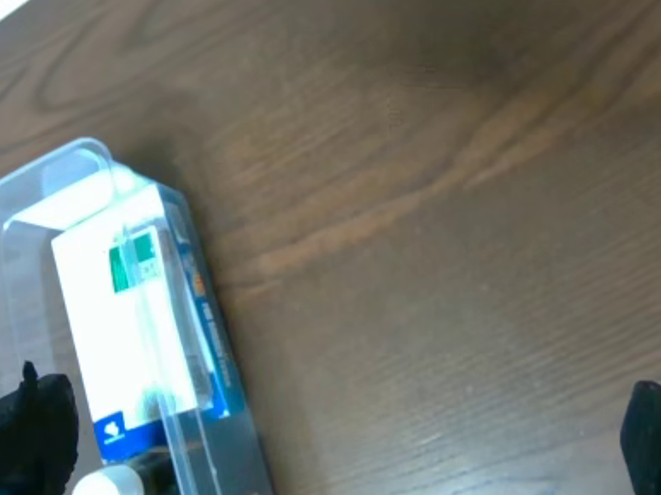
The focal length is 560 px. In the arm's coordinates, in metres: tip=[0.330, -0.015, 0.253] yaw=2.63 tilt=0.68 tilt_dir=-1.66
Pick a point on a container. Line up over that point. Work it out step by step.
Container: pixel (74, 192)
Going straight down, the gripper lands at: (486, 352)
Error right in the image ≈ -0.263 m
Error up in the image ≈ 0.103 m
Image right, in the arm's axes = (cos(yaw), sin(yaw)) = (cos(2.63), sin(2.63)) = (-0.872, 0.490)
Image up, in the arm's axes = (-sin(yaw), cos(yaw)) = (-0.490, -0.872)
Move = error right × image right + error up × image up = -0.263 × (-0.872, 0.490) + 0.103 × (-0.490, -0.872) = (0.179, -0.219) m
New position = tip + move = (0.330, -0.015) + (0.179, -0.219) = (0.509, -0.234) m
Distance to move = √(0.179² + (-0.219)²) = 0.283 m
Lined up to begin with (within 0.02 m)? 0.283 ≥ 0.02, so no
